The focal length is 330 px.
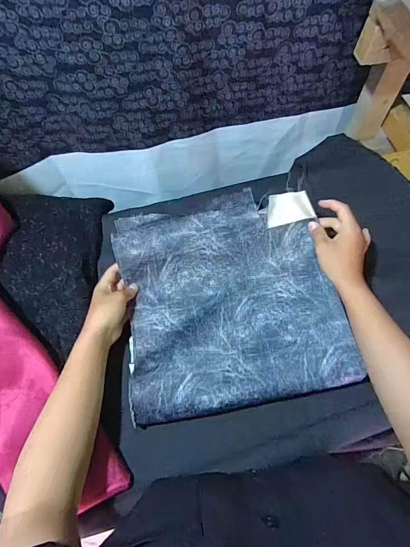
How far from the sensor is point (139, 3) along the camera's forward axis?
1.603 ft

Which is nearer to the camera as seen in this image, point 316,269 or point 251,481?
point 251,481

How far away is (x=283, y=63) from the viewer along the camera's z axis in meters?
0.629

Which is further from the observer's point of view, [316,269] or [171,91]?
[171,91]

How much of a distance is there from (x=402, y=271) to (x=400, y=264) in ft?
0.037

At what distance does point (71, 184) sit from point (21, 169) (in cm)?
11.5

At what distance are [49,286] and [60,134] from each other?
0.350m

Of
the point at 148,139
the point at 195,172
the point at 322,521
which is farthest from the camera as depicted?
the point at 195,172

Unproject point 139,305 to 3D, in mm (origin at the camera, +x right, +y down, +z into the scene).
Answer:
(-102, 49, 510)

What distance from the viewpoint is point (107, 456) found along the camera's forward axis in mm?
426

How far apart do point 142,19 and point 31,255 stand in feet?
1.329

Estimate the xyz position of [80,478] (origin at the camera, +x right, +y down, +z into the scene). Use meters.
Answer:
(-0.140, 0.230, 0.370)

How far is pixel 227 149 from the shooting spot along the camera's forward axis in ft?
2.631

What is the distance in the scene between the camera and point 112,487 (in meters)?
0.414

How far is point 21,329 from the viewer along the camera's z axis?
449 millimetres

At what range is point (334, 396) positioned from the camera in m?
0.444

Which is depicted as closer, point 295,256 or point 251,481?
point 251,481

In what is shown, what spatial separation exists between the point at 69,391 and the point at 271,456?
27.4cm

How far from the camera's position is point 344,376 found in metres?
0.439

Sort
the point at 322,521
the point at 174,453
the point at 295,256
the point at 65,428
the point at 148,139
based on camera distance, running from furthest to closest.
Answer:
the point at 148,139
the point at 295,256
the point at 174,453
the point at 65,428
the point at 322,521

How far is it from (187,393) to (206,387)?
0.026 m

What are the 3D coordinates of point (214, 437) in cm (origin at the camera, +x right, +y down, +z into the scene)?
(1.4, 22.8, 46.0)

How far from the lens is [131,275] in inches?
20.70
